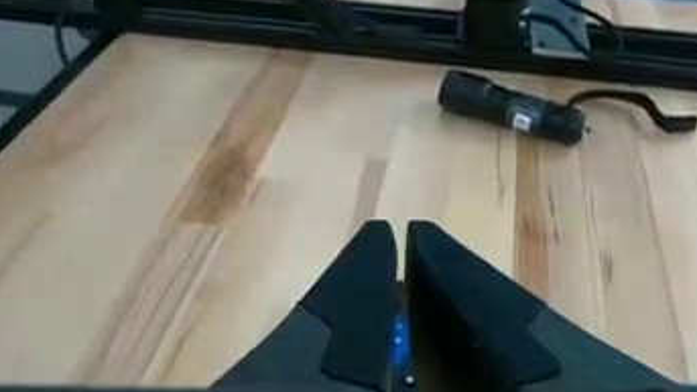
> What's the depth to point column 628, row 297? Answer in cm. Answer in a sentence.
The range from the camera to point column 628, row 297 is 40.4 centimeters.
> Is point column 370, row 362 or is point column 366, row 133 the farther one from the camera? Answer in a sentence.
In terms of distance to the camera, between point column 370, row 362 and point column 366, row 133 the larger belongs to point column 366, row 133.
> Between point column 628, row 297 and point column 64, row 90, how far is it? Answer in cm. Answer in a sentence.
Going straight from point column 64, row 90 to point column 628, row 297 covers 48.6 centimeters.
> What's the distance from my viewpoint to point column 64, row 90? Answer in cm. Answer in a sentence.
The distance from the camera to point column 64, row 90 is 58.3 centimeters.
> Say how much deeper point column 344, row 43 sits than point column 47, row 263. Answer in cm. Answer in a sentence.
Subtracting the depth of point column 47, row 263 from that of point column 344, row 43 gives 19.5 centimeters.
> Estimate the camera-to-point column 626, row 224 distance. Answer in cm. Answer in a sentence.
In this image, the depth of point column 626, row 224 is roughly 45.0 centimeters.
